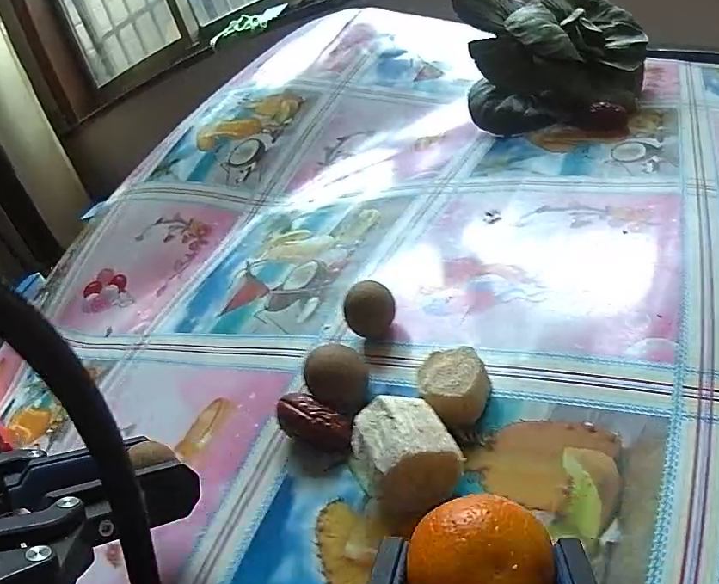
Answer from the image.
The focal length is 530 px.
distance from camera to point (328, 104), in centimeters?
Approximately 45.6 centimeters.
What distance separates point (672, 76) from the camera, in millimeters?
I'd estimate 393 millimeters.
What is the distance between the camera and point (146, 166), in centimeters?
48.0 centimeters.
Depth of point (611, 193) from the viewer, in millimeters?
The depth is 255 millimeters.
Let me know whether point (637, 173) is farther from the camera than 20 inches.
No.
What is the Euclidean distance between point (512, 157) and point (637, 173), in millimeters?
About 85 millimeters, straight-line.
